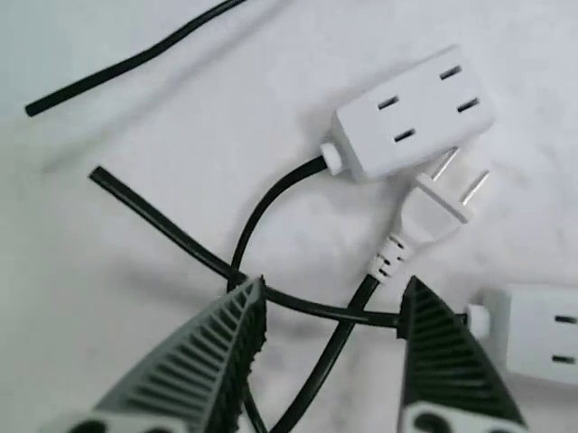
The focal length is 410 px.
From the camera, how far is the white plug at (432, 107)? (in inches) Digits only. 4.9
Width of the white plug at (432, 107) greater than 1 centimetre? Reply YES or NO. YES
